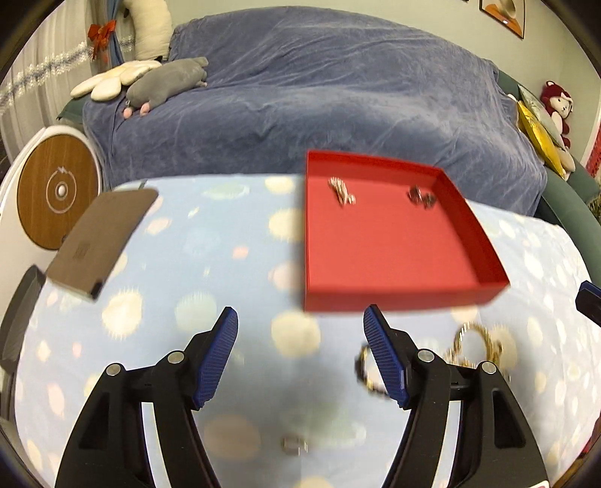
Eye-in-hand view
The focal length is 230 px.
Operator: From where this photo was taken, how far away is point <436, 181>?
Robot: 0.352m
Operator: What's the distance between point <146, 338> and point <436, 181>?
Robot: 0.481m
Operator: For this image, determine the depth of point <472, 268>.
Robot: 0.260m
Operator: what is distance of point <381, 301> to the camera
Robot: 0.198m
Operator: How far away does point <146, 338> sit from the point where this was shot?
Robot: 0.187m
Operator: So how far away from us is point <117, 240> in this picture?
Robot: 0.250m
